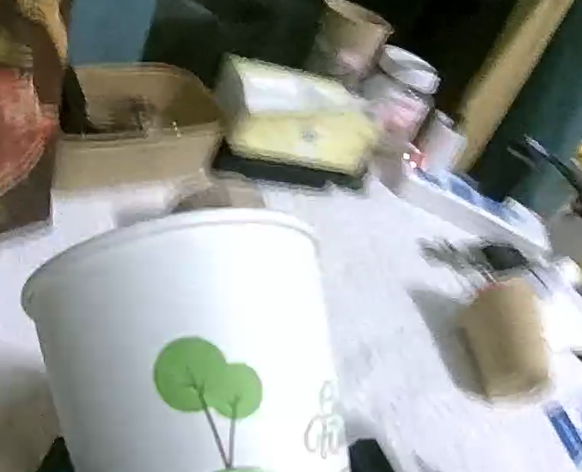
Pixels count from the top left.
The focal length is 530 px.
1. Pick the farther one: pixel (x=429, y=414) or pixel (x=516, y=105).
pixel (x=516, y=105)
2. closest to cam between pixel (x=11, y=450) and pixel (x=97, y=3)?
pixel (x=11, y=450)
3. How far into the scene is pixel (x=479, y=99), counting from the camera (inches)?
roughly 35.8 inches
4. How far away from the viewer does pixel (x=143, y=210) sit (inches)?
roughly 15.9 inches
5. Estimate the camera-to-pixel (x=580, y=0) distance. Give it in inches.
roughly 32.7 inches
